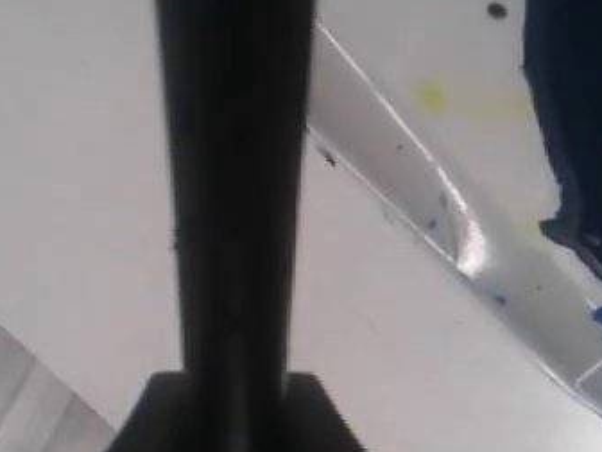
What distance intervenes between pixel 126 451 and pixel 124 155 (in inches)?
7.10

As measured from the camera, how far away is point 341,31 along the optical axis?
6.70 inches

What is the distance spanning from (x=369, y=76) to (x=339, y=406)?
220mm

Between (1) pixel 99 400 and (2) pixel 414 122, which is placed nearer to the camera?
(2) pixel 414 122

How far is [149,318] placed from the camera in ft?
1.30

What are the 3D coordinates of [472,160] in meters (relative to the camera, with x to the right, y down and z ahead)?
(0.035, -0.014, 0.186)

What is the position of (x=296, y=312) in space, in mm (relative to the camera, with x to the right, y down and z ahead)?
(-2, 30, 306)

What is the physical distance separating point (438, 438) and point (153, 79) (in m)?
0.20

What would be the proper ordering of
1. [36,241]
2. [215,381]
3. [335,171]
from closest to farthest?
1. [215,381]
2. [335,171]
3. [36,241]

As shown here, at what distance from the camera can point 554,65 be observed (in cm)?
15.4

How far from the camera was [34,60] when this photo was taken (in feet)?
0.79

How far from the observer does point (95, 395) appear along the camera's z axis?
0.63m

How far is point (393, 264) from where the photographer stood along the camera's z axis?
0.801ft

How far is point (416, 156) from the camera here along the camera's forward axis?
0.19 metres

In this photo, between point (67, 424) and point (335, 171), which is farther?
point (67, 424)

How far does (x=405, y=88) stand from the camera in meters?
0.18

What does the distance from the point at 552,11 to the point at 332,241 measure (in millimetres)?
116

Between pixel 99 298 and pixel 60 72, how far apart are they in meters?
0.19

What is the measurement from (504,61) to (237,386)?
87 millimetres

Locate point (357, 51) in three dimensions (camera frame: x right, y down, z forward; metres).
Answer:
(0.011, -0.034, 0.173)

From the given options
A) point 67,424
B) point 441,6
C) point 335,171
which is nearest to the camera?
point 441,6

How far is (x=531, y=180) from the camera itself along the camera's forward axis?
0.18m

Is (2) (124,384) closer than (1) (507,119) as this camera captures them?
No
